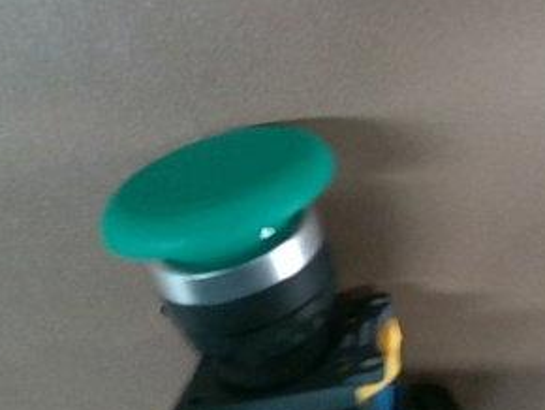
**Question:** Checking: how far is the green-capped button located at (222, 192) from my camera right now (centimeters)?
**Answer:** That's 11.7 cm.

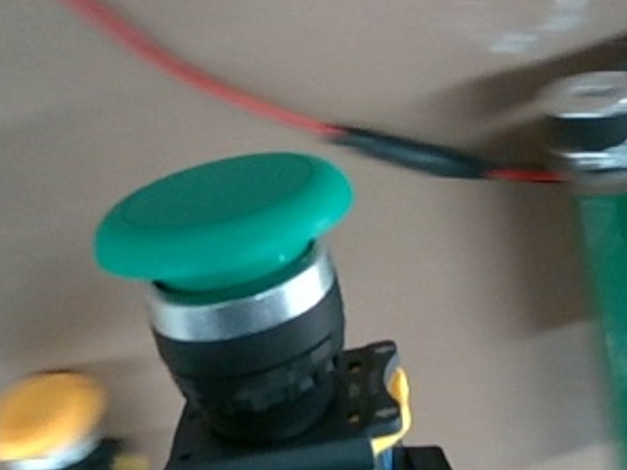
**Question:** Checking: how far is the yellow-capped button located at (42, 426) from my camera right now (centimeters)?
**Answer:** That's 29.3 cm.

